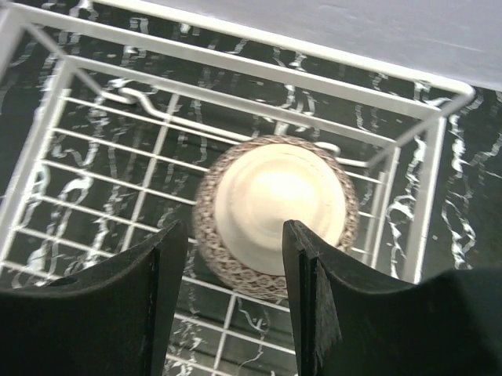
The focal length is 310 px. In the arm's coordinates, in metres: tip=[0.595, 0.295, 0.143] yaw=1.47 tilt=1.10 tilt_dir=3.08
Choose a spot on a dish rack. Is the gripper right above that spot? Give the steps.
Dish rack: pixel (20, 19)
Spot straight below the gripper: (237, 228)
Offset right in the picture ≈ -0.132 m
Offset up in the picture ≈ 0.126 m
Picture right, in the arm's axes = (cos(yaw), sin(yaw)) = (cos(1.47), sin(1.47)) = (0.101, 0.995)
Picture up, in the arm's axes = (-sin(yaw), cos(yaw)) = (-0.995, 0.101)
Move = offset right × picture right + offset up × picture up = -0.132 × (0.101, 0.995) + 0.126 × (-0.995, 0.101) = (-0.139, -0.119) m
Target = tip + move = (0.595, 0.295) + (-0.139, -0.119) = (0.456, 0.176) m
Length of the move = √((-0.139)² + (-0.119)²) = 0.183 m
Lined up (within 0.02 m)? 0.183 ≥ 0.02, so no
